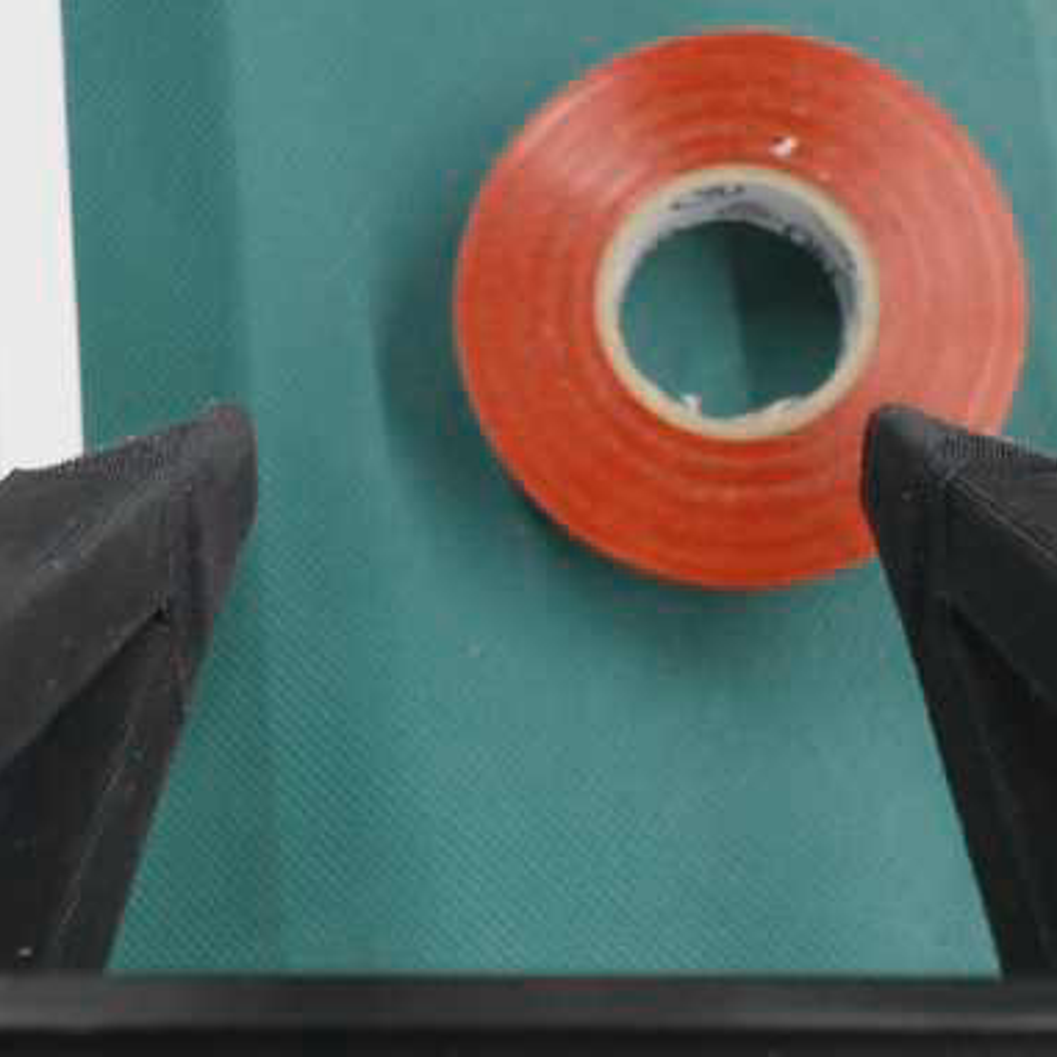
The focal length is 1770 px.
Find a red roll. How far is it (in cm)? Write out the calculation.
Location: (786, 134)
Edges: (538, 502), (930, 102)
Apparent size = √((930 − 538)² + (502 − 102)²) = 560 px
True size ≈ 7.3 cm
Depth = focal length × true size ÷ apparent size = 1770 × 7.3 ÷ 560 = 23.1 cm
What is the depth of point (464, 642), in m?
0.240
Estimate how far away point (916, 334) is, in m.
0.226
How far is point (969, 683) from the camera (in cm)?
13.7
